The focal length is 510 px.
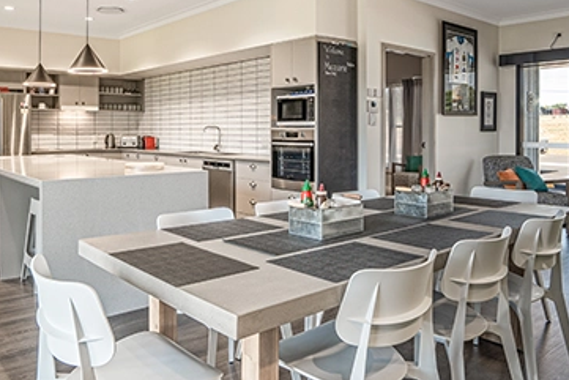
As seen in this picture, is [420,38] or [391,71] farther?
[391,71]

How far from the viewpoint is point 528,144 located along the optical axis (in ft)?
24.4

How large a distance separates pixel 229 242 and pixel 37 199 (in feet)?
7.21

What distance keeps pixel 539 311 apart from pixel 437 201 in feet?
4.93

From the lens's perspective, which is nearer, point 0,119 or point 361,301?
point 361,301

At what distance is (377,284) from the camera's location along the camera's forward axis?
1.57 m

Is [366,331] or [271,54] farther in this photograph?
[271,54]

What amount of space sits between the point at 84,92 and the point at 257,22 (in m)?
3.87

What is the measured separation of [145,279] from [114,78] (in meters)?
7.54

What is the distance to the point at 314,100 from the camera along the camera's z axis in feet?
16.3

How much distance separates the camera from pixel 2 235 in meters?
4.12

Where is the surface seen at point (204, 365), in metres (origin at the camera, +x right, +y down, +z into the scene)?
(-0.28, 0.58, 1.77)

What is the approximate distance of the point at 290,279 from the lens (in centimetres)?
166

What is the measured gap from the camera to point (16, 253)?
13.7 feet

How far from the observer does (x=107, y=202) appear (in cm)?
352

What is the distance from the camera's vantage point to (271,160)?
17.8 ft

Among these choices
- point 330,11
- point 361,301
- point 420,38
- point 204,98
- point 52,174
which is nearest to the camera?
point 361,301

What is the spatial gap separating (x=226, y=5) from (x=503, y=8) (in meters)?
3.62

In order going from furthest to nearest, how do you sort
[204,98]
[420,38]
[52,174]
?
[204,98] → [420,38] → [52,174]

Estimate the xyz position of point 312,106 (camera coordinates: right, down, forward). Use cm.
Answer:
(27, -83, 500)

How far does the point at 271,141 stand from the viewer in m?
5.44

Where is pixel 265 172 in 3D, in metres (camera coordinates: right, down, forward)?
(-0.22, -0.20, 5.51)

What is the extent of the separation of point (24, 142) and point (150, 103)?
7.12 feet
